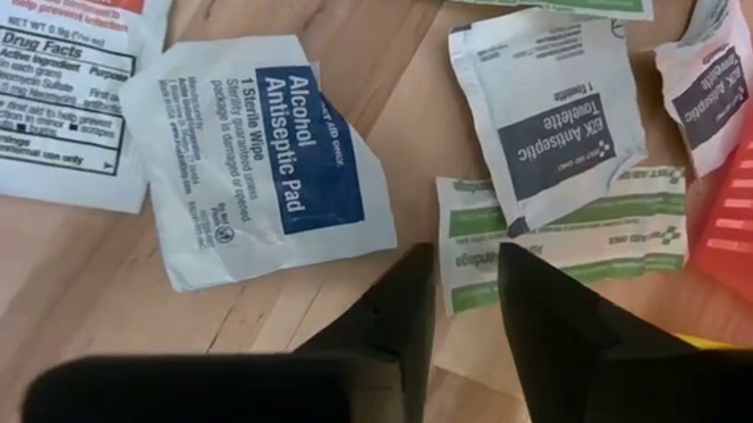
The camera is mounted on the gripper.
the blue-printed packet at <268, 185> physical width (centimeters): 4.2
